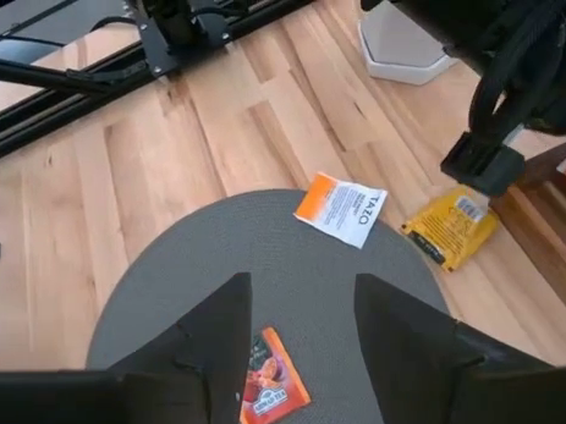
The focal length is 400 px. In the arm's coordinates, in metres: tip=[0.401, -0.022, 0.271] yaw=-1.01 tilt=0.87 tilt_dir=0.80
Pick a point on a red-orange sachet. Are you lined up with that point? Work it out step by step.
Red-orange sachet: at (276, 392)
Spot straight below the gripper: (368, 382)
Gap right in the picture ≈ -0.081 m
Gap up in the picture ≈ -0.007 m
Picture right, in the arm's axes = (cos(yaw), sin(yaw)) = (cos(-1.01), sin(-1.01)) = (0.532, -0.847)
Picture up, in the arm's axes = (-sin(yaw), cos(yaw)) = (0.847, 0.532)
Move = gap right × picture right + gap up × picture up = -0.081 × (0.532, -0.847) + (-0.007) × (0.847, 0.532) = (-0.049, 0.065) m
New position = tip + move = (0.401, -0.022) + (-0.049, 0.065) = (0.352, 0.043) m
Length of the move = √((-0.049)² + 0.065²) = 0.081 m
Lined up (within 0.02 m)? 0.081 ≥ 0.02, so no
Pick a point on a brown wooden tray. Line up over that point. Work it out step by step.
Brown wooden tray: at (545, 201)
Spot straight below the gripper: (368, 382)
Gap right in the picture ≈ 0.180 m
Gap up in the picture ≈ 0.151 m
Picture right, in the arm's axes = (cos(yaw), sin(yaw)) = (cos(-1.01), sin(-1.01)) = (0.532, -0.847)
Picture up, in the arm's axes = (-sin(yaw), cos(yaw)) = (0.847, 0.532)
Move = gap right × picture right + gap up × picture up = 0.180 × (0.532, -0.847) + 0.151 × (0.847, 0.532) = (0.224, -0.072) m
New position = tip + move = (0.401, -0.022) + (0.224, -0.072) = (0.625, -0.094) m
Length of the move = √(0.224² + (-0.072)²) = 0.235 m
Lined up to begin with (within 0.02 m)? 0.235 ≥ 0.02, so no
